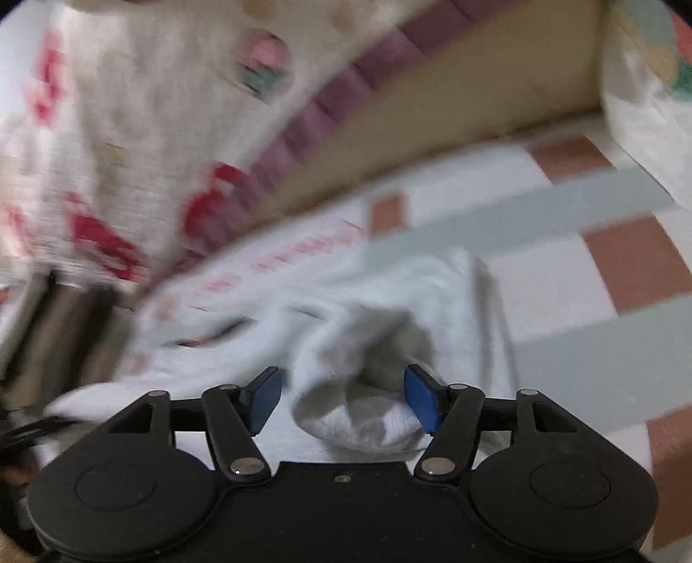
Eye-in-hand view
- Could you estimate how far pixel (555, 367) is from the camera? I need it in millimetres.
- About 142 millimetres
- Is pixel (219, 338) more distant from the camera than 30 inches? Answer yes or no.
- No
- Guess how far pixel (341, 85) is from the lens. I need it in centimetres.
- About 27.4 centimetres
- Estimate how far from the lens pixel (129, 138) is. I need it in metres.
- About 0.351 metres
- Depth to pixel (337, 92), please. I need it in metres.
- About 0.281 metres
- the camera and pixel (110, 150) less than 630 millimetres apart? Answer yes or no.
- Yes
